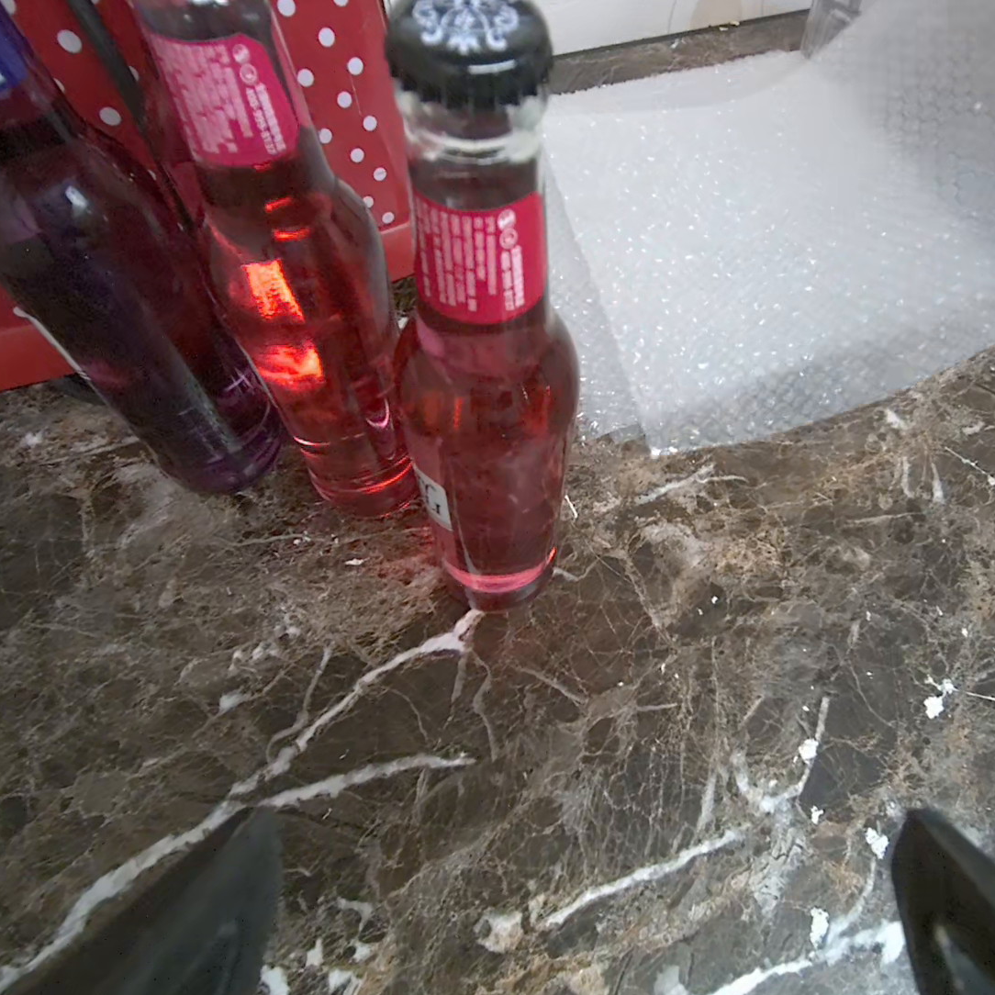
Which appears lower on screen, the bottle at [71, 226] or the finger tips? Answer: the finger tips
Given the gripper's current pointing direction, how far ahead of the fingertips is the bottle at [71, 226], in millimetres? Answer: 128
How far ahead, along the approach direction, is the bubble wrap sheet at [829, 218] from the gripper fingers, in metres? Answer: 0.386
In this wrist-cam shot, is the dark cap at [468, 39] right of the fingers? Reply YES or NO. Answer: NO
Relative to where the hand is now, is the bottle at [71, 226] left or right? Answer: left
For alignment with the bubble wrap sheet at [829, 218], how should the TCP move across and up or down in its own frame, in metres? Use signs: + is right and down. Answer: (0.165, -0.054)
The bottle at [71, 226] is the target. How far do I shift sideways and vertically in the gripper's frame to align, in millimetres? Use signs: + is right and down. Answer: (-148, -72)
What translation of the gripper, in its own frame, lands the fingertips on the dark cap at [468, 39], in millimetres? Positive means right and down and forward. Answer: (-19, -104, 55)
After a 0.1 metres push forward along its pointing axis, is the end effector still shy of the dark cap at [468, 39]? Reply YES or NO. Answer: NO
